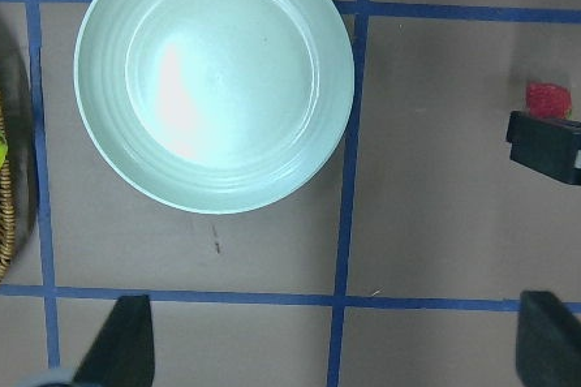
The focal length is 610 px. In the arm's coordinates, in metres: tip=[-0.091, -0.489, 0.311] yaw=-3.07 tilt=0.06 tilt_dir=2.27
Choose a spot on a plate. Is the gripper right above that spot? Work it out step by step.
Plate: pixel (215, 69)
Going straight down, the gripper lands at: (301, 109)
Gap right in the picture ≈ -0.063 m
Gap up in the picture ≈ 0.031 m
Picture right, in the arm's axes = (cos(yaw), sin(yaw)) = (cos(-3.07), sin(-3.07)) = (-0.997, -0.072)
Picture up, in the arm's axes = (-sin(yaw), cos(yaw)) = (0.072, -0.997)
Move = gap right · picture right + gap up · picture up = -0.063 · (-0.997, -0.072) + 0.031 · (0.072, -0.997) = (0.065, -0.026) m
Goal = tip + move = (-0.091, -0.489) + (0.065, -0.026) = (-0.026, -0.515) m
Distance to move = √(0.065² + (-0.026)²) = 0.070 m
Lined up (within 0.02 m)? 0.070 ≥ 0.02, so no
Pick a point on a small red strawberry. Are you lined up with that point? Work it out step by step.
Small red strawberry: pixel (547, 100)
Going straight down, the gripper lands at: (301, 109)
Gap right in the picture ≈ 0.176 m
Gap up in the picture ≈ 0.006 m
Picture right, in the arm's axes = (cos(yaw), sin(yaw)) = (cos(-3.07), sin(-3.07)) = (-0.997, -0.072)
Picture up, in the arm's axes = (-sin(yaw), cos(yaw)) = (0.072, -0.997)
Move = gap right · picture right + gap up · picture up = 0.176 · (-0.997, -0.072) + 0.006 · (0.072, -0.997) = (-0.175, -0.019) m
Goal = tip + move = (-0.091, -0.489) + (-0.175, -0.019) = (-0.266, -0.508) m
Distance to move = √((-0.175)² + (-0.019)²) = 0.176 m
Lined up (within 0.02 m)? 0.176 ≥ 0.02, so no
